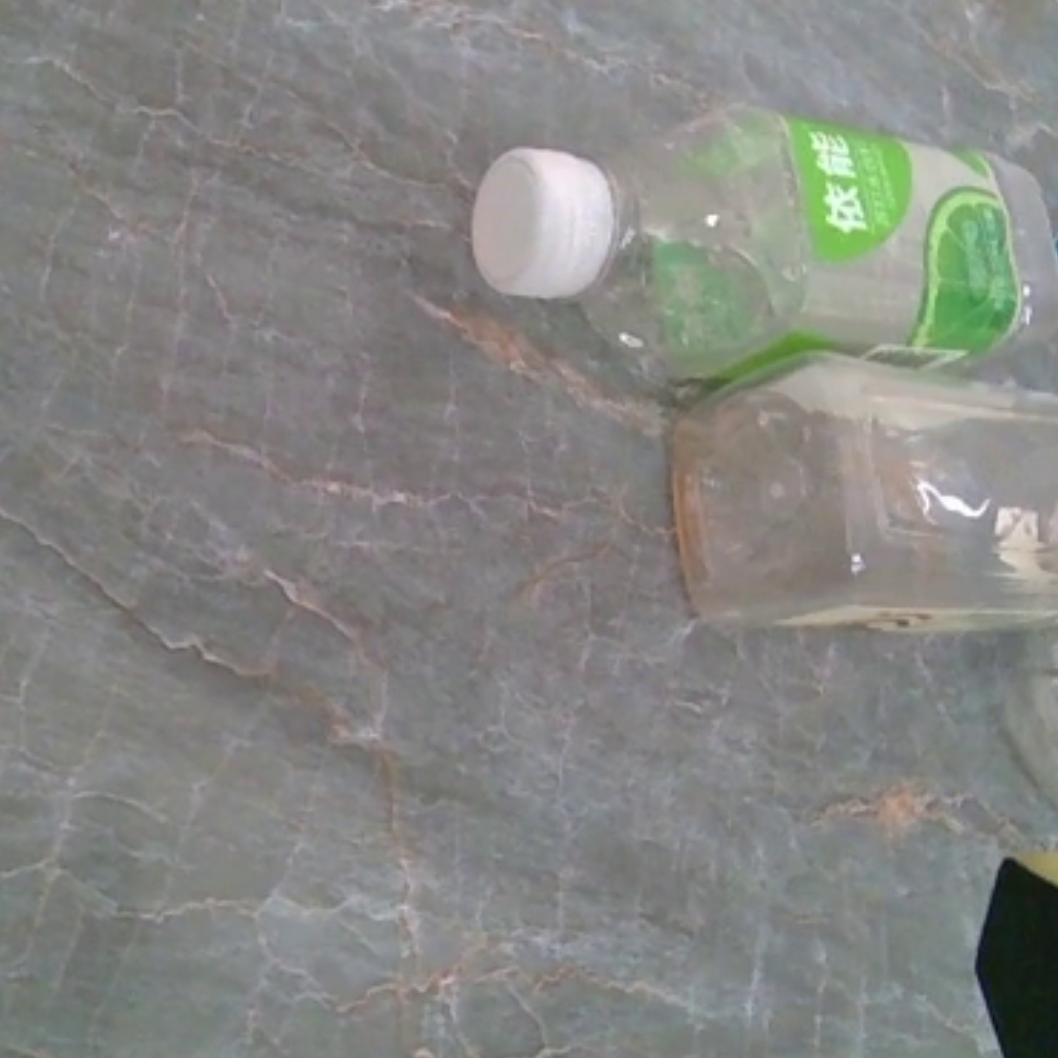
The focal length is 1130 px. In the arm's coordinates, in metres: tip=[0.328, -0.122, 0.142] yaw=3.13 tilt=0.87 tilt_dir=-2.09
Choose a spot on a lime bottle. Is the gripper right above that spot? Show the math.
Lime bottle: pixel (741, 242)
Where the gripper would land: (76, 873)
Gap right in the image ≈ 0.122 m
Gap up in the image ≈ 0.131 m
Image right, in the arm's axes = (cos(yaw), sin(yaw)) = (cos(3.13), sin(3.13)) = (-1.000, 0.012)
Image up, in the arm's axes = (-sin(yaw), cos(yaw)) = (-0.012, -1.000)
Move = gap right × image right + gap up × image up = 0.122 × (-1.000, 0.012) + 0.131 × (-0.012, -1.000) = (-0.124, -0.130) m
New position = tip + move = (0.328, -0.122) + (-0.124, -0.130) = (0.204, -0.252) m
Distance to move = √((-0.124)² + (-0.130)²) = 0.180 m
Lined up (within 0.02 m)? 0.180 ≥ 0.02, so no
